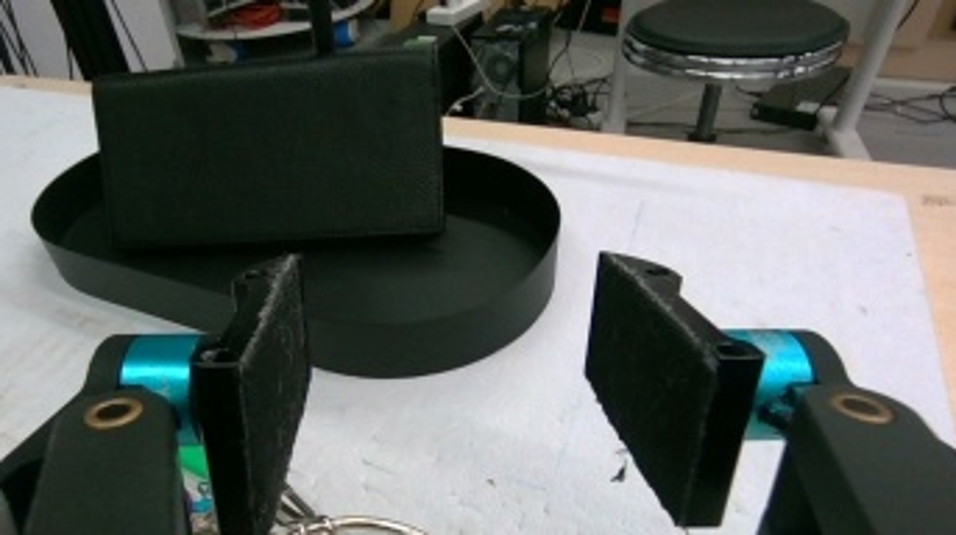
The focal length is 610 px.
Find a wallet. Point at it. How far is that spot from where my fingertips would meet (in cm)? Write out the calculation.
Where the fingertips would meet: at (448, 369), depth ≈ 11.2 cm
Wallet: at (280, 149), depth ≈ 31.2 cm
Forward = object depth - fingertip depth = 31.2 - 11.2 = 20.0 cm
Right of the fingertips ≈ -7.1 cm
Down from the fingertips ≈ -10.2 cm
Distance = sqrt(forward^2 + right^2 + down^2) = sqrt(20.0^2 + (-7.1)^2 + (-10.2)^2) = 23.5 cm
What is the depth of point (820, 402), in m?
0.072
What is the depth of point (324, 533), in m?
0.186
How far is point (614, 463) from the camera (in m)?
0.210
